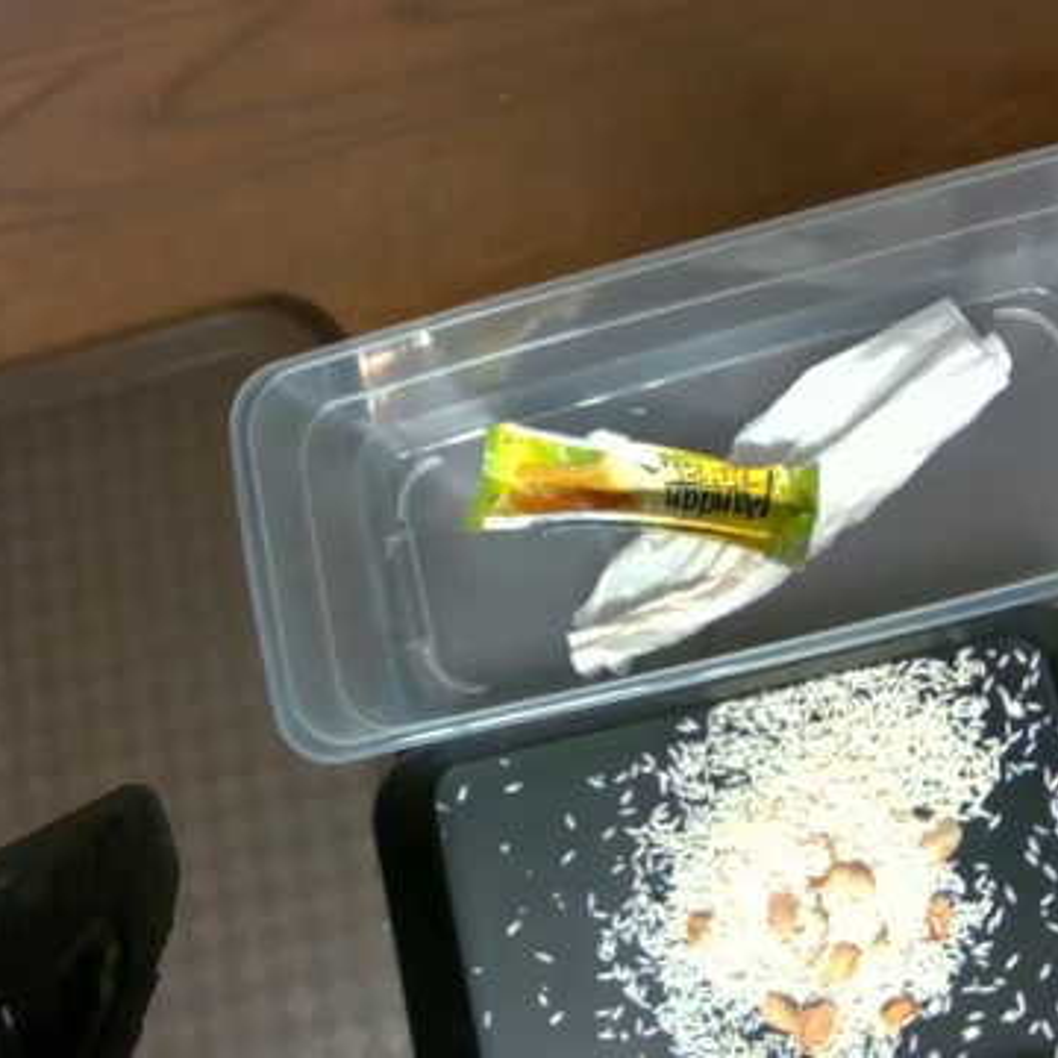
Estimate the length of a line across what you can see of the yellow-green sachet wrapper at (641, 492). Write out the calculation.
Physical size ≈ 12.8 cm
Edge pixels: (484, 476), (814, 510)
Size in the image = √((814 - 484)² + (510 - 476)²) = 332 px
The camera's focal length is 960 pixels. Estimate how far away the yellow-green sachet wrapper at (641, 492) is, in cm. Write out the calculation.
Distance from the camera = focal length × physical size / size in the image = 960 × 12.8 / 332 = 37.0 cm
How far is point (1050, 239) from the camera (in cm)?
34.0
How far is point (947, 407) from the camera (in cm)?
35.6
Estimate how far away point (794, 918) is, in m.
0.357
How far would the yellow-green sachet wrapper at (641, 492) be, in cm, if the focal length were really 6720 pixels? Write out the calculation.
Distance from the camera = focal length × physical size / size in the image = 6720 × 12.8 / 332 = 259.1 cm
